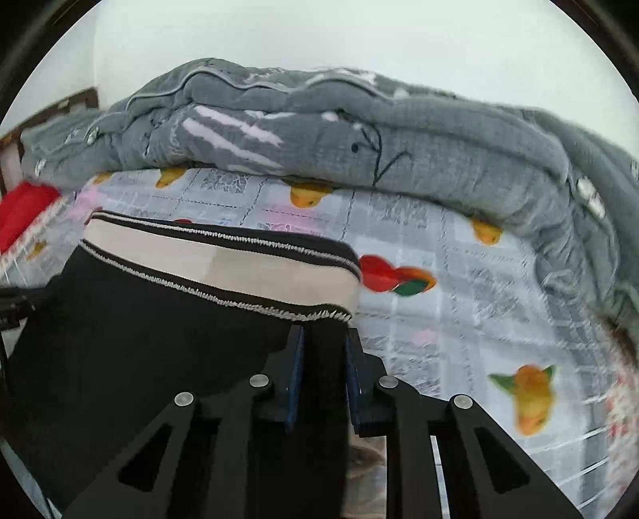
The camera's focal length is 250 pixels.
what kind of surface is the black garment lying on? a bed with a patterned sheet
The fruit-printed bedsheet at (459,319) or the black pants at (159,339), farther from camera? the fruit-printed bedsheet
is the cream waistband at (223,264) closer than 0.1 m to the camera no
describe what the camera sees A black garment with a cream band at its top edge lies in front of the gripper on a fruit-print sheet, with a bunched grey blanket behind it and something red at the left.
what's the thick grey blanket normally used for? It's used to keep someone warm while they sleep.
